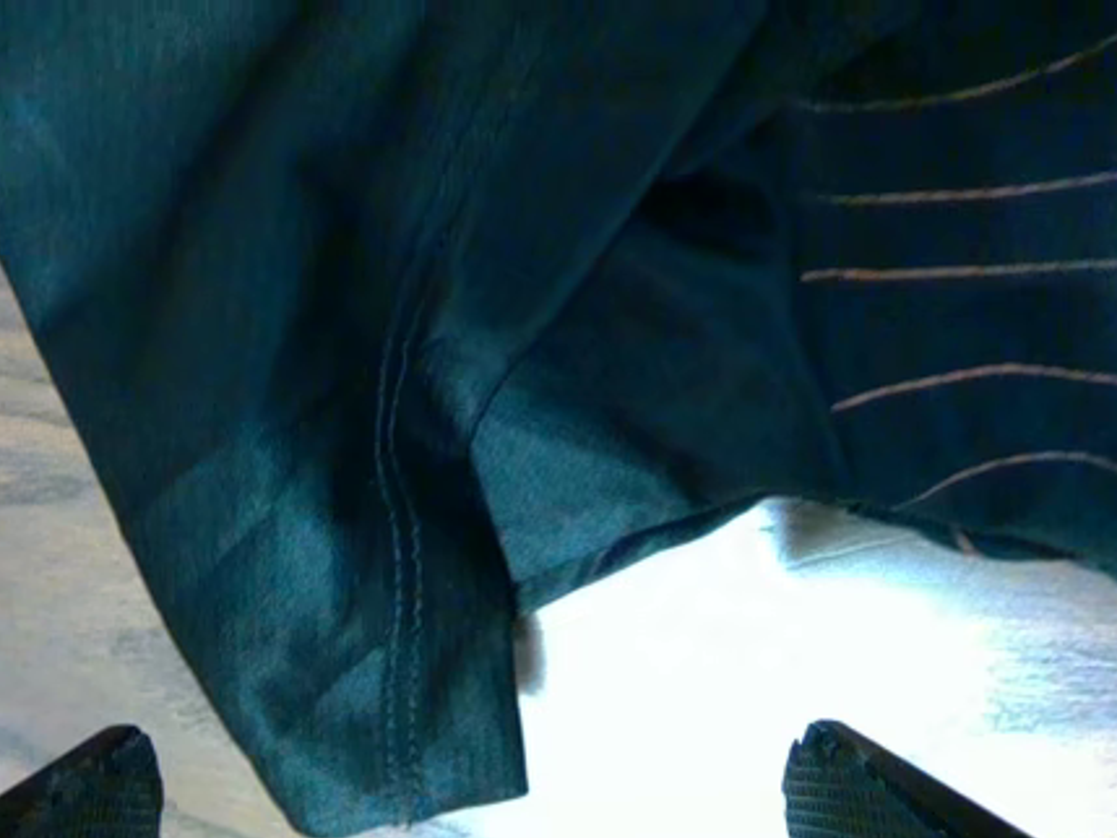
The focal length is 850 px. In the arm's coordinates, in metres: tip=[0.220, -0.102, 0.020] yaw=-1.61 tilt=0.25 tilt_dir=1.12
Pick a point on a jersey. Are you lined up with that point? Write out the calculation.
Jersey: pixel (391, 521)
Spot straight below the gripper: (485, 720)
Error right in the picture ≈ -0.011 m
Error up in the picture ≈ 0.025 m
Picture right, in the arm's axes = (cos(yaw), sin(yaw)) = (cos(-1.61), sin(-1.61)) = (-0.039, -0.999)
Picture up, in the arm's axes = (-sin(yaw), cos(yaw)) = (0.999, -0.039)
Move = error right × picture right + error up × picture up = -0.011 × (-0.039, -0.999) + 0.025 × (0.999, -0.039) = (0.025, 0.010) m
New position = tip + move = (0.220, -0.102) + (0.025, 0.010) = (0.245, -0.092) m
Length of the move = √(0.025² + 0.010²) = 0.027 m
Lined up (within 0.02 m)? 0.027 ≥ 0.02, so no
